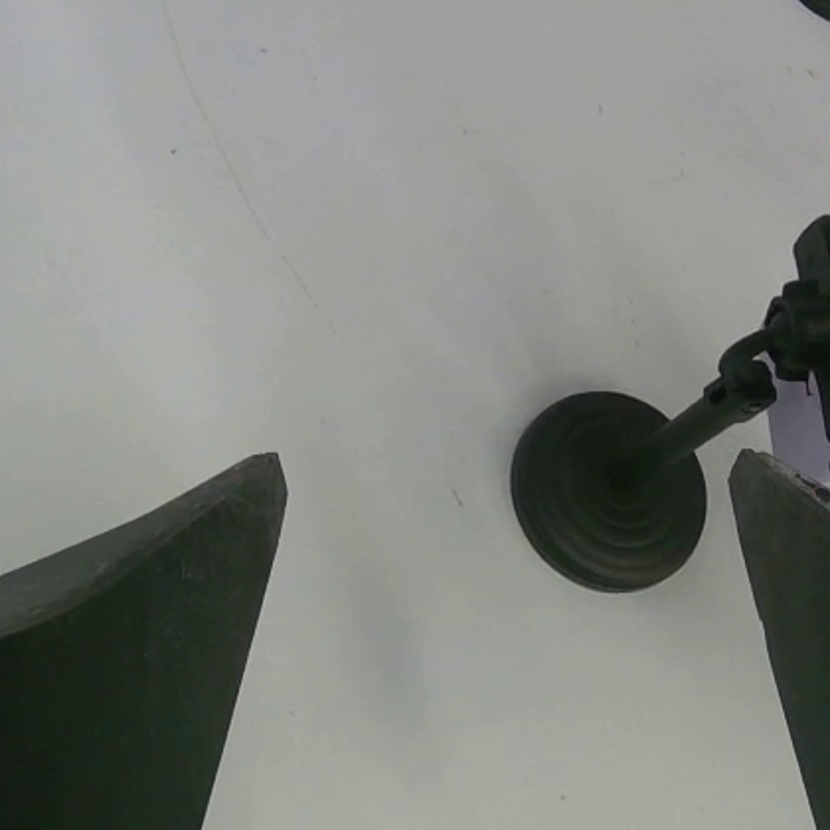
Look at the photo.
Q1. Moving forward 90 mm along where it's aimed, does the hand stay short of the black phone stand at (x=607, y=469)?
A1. Yep

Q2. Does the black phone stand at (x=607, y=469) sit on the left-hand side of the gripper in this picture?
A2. Nope

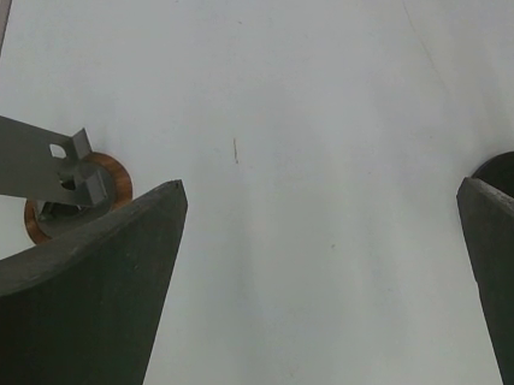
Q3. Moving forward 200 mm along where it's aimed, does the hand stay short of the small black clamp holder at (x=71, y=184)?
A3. Nope

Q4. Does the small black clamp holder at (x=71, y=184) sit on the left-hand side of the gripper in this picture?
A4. Yep

